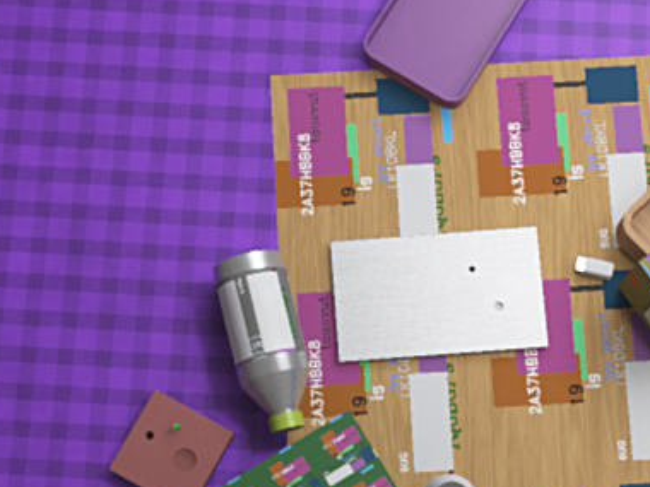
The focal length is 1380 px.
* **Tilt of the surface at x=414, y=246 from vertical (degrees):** 90
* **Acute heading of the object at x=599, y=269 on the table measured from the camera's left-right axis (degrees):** 13
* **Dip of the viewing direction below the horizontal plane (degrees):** 75
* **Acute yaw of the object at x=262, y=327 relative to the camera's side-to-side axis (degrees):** 76
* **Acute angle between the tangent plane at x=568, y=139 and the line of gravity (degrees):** 90
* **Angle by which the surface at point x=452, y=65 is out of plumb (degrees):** 90
